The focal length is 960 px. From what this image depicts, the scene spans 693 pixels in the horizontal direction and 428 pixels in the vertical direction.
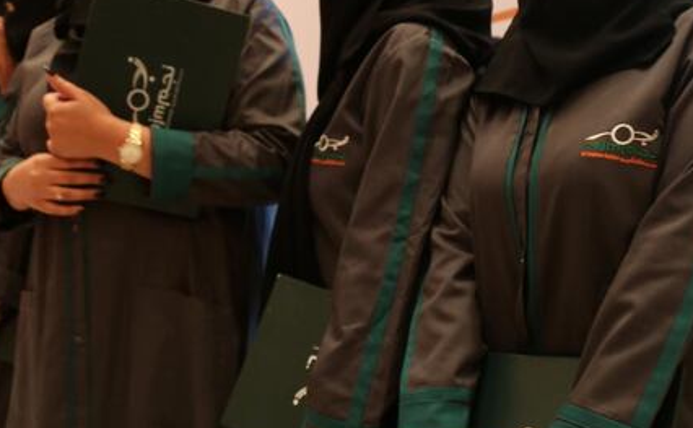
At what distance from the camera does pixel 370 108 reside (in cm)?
145

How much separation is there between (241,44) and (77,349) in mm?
607

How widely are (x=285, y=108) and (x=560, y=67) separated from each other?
668 millimetres

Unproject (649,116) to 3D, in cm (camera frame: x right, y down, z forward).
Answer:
(36, -12, 115)

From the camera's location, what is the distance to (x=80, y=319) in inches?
66.8

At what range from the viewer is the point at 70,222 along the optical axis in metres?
1.73

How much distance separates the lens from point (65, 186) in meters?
1.67

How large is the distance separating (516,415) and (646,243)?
254 millimetres

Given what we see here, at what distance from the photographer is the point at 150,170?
162cm

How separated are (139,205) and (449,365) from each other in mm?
733

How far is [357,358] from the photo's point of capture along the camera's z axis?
1.30 m

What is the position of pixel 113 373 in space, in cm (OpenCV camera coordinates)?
(-41, 28, 170)

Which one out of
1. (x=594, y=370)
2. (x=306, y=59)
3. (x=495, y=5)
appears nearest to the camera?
(x=594, y=370)

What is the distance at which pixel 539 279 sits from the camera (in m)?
1.20

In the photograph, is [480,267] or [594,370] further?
[480,267]

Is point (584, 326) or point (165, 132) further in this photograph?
point (165, 132)

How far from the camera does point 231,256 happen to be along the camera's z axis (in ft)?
5.89

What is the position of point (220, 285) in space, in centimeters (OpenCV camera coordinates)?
(-23, 13, 176)

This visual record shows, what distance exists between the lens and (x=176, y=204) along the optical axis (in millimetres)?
1673

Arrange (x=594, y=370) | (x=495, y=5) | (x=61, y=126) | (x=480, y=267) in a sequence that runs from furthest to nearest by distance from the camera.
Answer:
(x=495, y=5) → (x=61, y=126) → (x=480, y=267) → (x=594, y=370)

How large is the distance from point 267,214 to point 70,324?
1.50ft

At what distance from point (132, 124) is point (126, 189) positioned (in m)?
0.12

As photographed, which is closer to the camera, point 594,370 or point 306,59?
point 594,370
